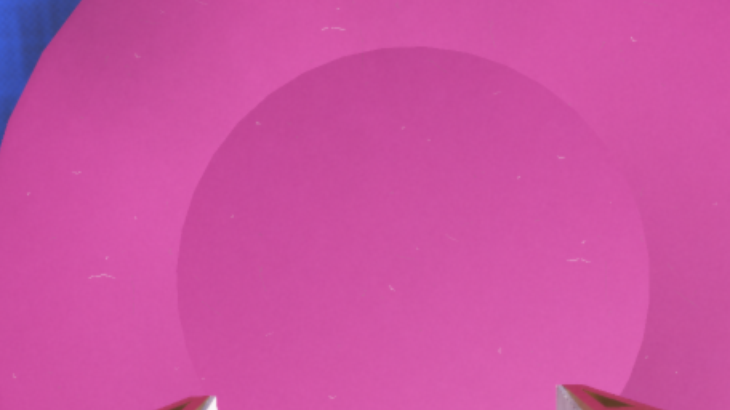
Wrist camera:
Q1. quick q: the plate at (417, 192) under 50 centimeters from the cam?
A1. yes

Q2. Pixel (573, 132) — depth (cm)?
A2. about 21.0 centimeters

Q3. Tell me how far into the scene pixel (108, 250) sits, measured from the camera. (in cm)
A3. about 21.2 centimeters

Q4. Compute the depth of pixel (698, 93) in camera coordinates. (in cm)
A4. about 20.0 centimeters

